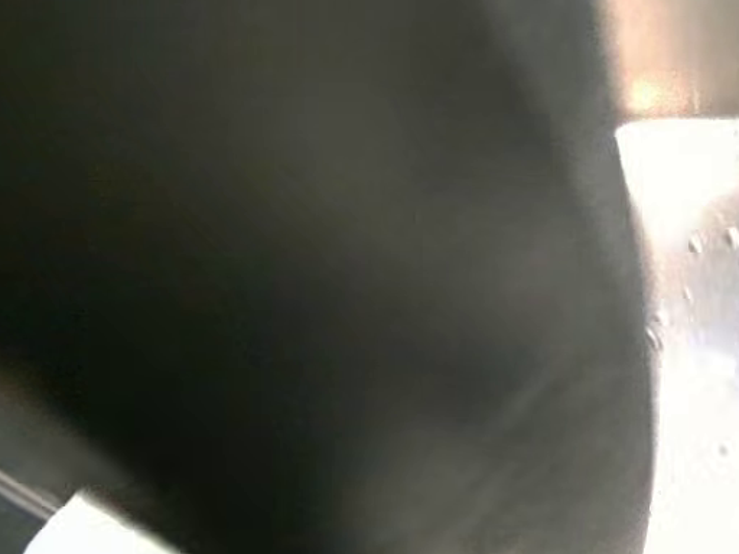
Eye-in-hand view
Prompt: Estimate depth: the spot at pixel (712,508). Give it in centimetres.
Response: 41.6 cm

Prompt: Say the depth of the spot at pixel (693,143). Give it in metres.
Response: 0.509 m

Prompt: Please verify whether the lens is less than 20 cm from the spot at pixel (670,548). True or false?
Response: false

